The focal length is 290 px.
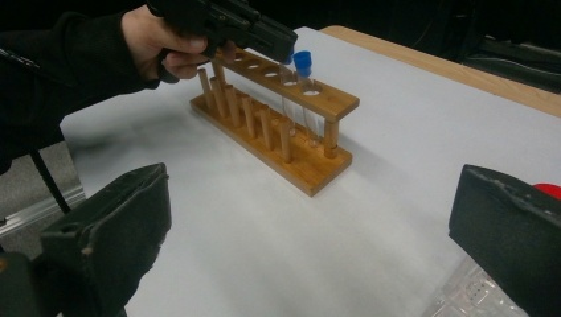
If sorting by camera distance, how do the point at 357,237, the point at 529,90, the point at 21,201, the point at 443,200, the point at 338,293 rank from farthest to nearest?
the point at 21,201 > the point at 529,90 > the point at 443,200 > the point at 357,237 > the point at 338,293

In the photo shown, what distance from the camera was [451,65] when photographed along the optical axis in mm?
510

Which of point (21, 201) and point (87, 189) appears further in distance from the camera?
point (21, 201)

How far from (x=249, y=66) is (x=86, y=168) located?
0.779ft

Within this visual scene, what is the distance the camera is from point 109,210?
0.201ft

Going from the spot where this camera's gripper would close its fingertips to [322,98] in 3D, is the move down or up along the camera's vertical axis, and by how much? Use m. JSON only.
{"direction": "up", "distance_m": 0.063}

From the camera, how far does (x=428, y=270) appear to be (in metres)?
0.232

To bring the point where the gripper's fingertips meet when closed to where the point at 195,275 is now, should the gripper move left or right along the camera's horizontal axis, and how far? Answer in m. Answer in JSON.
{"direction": "left", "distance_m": 0.081}

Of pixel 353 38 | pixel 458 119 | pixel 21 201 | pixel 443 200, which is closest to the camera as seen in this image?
pixel 443 200

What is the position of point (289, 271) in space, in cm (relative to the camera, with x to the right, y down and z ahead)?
(0.8, 9.5, 24.0)

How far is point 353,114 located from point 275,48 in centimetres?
16.8

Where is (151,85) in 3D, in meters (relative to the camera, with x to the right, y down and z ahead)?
(-0.144, -0.082, 0.322)

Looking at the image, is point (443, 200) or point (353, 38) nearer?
point (443, 200)

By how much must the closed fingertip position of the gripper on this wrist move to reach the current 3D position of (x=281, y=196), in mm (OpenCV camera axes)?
(-8, 33, 187)

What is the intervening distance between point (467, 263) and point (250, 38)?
0.267m

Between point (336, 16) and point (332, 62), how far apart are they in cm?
119.7

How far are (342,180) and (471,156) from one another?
0.150 metres

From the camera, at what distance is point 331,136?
0.291 m

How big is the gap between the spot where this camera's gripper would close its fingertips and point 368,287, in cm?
16.0

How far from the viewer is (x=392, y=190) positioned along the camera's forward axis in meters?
0.293

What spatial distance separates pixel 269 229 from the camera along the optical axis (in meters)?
0.271

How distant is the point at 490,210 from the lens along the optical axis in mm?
72

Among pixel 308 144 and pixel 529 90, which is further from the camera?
pixel 529 90

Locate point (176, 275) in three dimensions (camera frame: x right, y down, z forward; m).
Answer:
(-0.088, 0.100, 0.244)

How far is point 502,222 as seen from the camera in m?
0.069

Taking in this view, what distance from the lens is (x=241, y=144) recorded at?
1.175 feet

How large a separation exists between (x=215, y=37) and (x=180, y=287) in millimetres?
215
